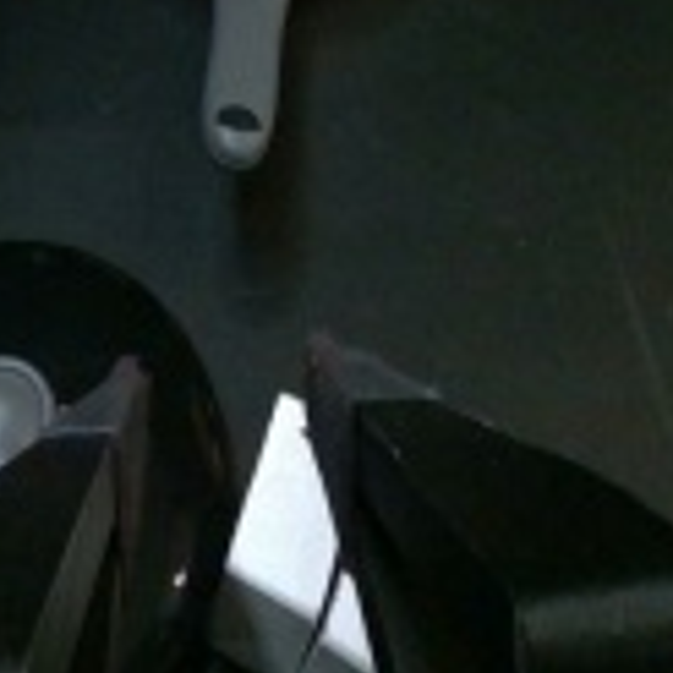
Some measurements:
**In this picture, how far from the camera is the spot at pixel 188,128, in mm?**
287

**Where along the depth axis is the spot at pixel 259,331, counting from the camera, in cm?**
25.8

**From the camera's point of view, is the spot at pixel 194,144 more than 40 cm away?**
No.

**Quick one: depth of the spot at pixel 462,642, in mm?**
76

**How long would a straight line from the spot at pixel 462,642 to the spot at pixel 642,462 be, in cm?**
20.7

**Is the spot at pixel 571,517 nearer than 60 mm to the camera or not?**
No.

